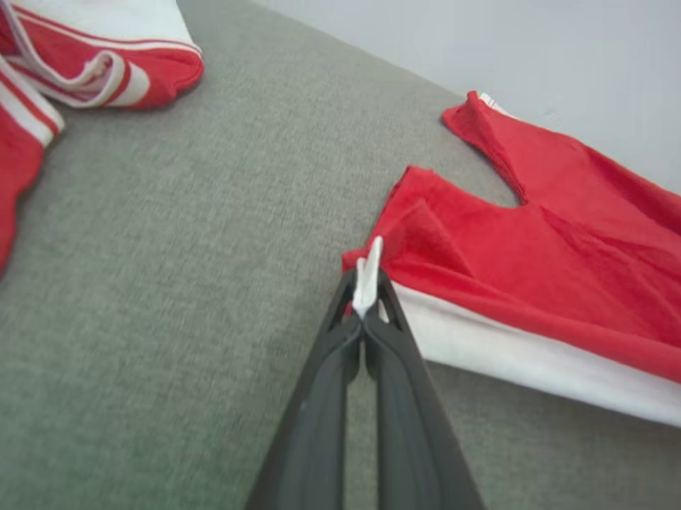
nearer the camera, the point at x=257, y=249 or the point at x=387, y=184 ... The point at x=257, y=249
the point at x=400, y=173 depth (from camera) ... 200 mm
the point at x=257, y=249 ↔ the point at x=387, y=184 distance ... 86 mm
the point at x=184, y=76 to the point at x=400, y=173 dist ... 124 mm
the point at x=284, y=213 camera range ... 155 mm
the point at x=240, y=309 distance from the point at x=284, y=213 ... 50 mm
